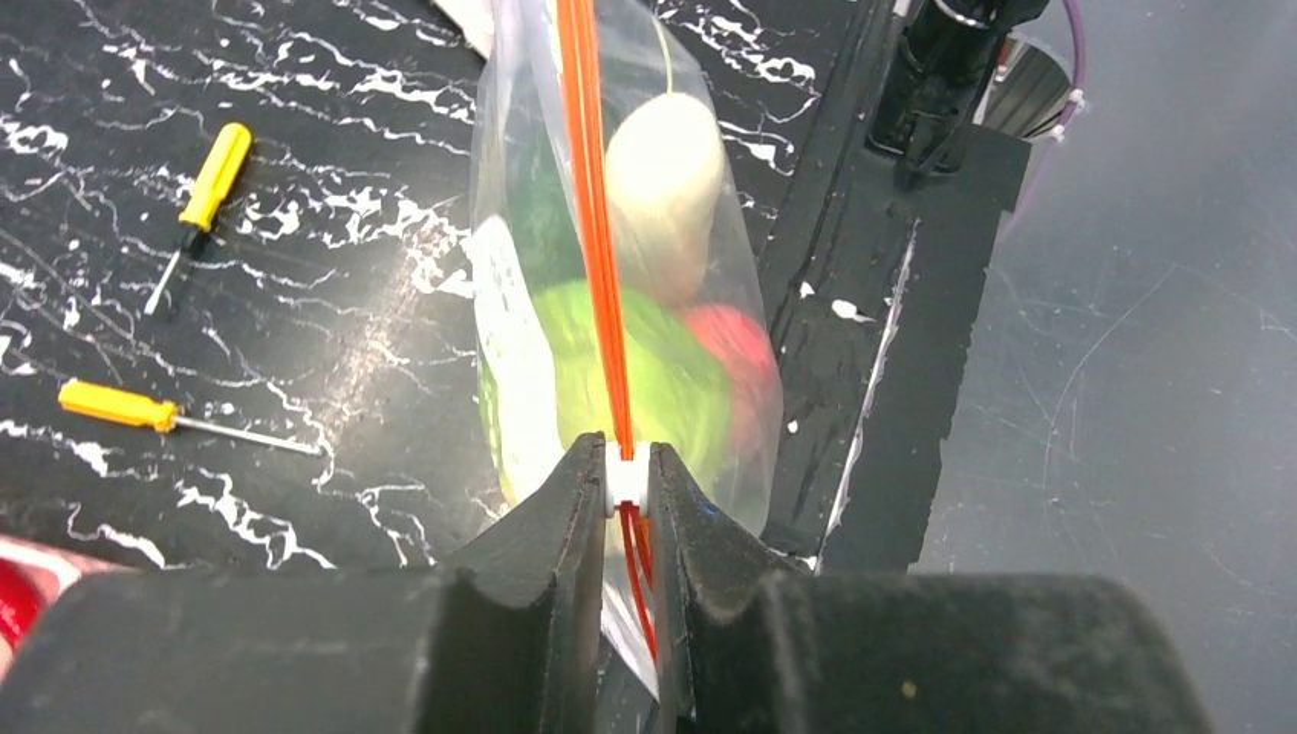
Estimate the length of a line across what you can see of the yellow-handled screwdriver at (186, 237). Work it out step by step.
Actual size ~ 14.7 cm
Endpoints: (148, 313), (242, 126)
Size in the image = sqrt((242 - 148)**2 + (313 - 126)**2) = 209 px
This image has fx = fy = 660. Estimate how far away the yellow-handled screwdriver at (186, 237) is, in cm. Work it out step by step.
Depth = focal length * actual size / size in the image = 660 * 14.7 / 209 = 46.4 cm
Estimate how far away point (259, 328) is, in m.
0.43
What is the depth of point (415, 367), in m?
0.43
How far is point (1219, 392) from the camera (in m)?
0.43
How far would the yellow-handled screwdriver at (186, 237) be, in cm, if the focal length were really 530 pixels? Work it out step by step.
Depth = focal length * actual size / size in the image = 530 * 14.7 / 209 = 37.3 cm
